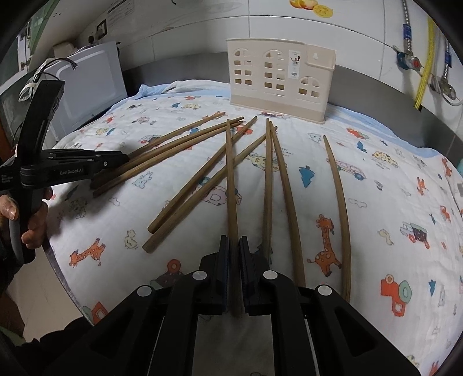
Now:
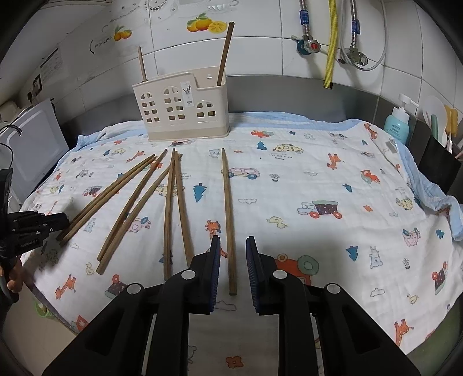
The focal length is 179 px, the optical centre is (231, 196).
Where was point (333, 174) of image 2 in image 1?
[421, 200]
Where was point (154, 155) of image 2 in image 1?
[242, 119]
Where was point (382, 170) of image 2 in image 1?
[452, 210]
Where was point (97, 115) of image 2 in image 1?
[168, 67]
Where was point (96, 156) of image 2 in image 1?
[161, 106]
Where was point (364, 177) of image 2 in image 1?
[441, 212]
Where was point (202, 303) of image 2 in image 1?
on the gripper
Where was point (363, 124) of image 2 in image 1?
[441, 158]
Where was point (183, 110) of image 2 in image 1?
[284, 81]
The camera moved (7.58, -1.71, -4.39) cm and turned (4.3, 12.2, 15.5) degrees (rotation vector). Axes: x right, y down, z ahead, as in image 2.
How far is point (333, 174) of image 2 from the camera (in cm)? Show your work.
In image 1: (421, 200)
Lens distortion: too large to triangulate
Estimated depth: about 24.3 cm
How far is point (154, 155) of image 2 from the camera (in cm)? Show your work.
In image 1: (242, 119)
Lens distortion: too large to triangulate
Estimated depth: about 31.7 cm
